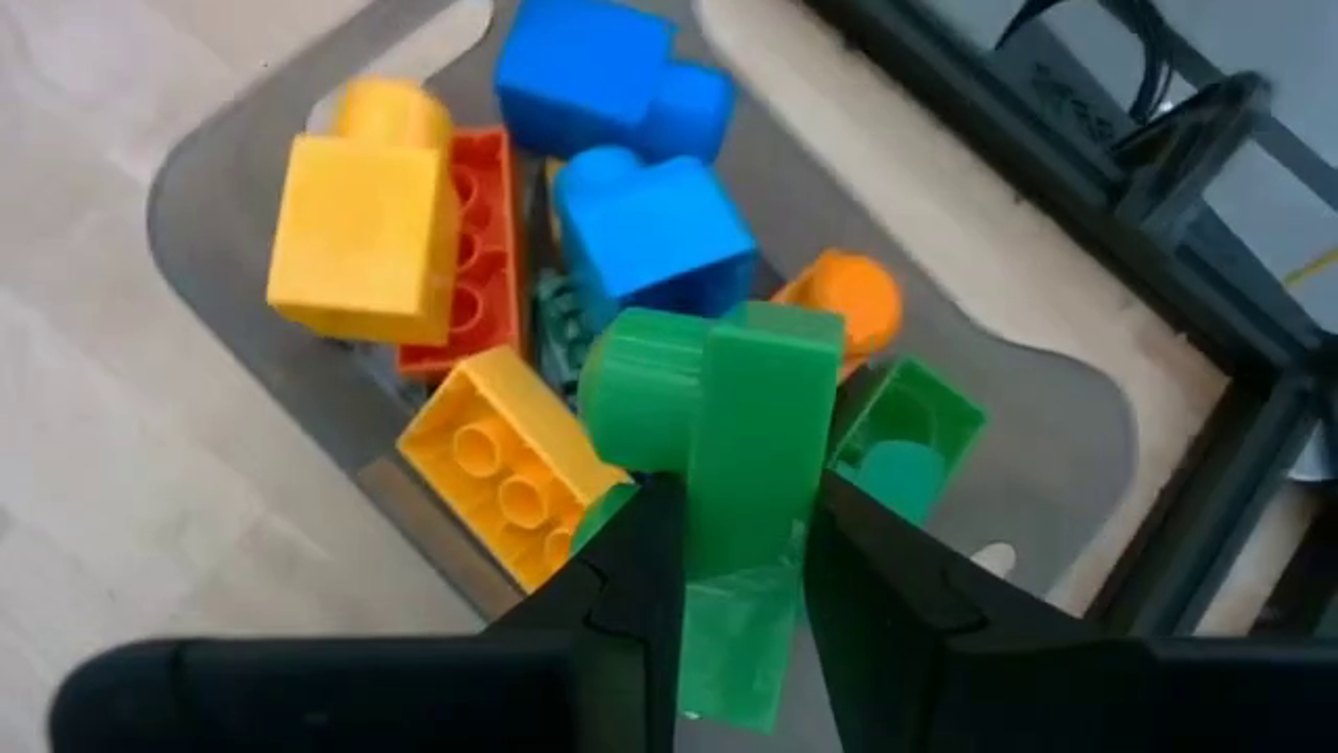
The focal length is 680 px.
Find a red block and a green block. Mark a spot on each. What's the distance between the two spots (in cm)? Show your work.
Red block: at (490, 302), depth ≈ 17.3 cm
Green block: at (908, 421), depth ≈ 19.2 cm
Difference across the image ≈ 11.8 cm
Depth difference = 19.2 − 17.3 = 1.9 cm
Distance = √(difference across the image² + depth difference²) = √(11.8² + 1.9²) = 12.0 cm
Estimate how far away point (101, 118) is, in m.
0.216
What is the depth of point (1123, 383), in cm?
24.6
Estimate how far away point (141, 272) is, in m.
0.211
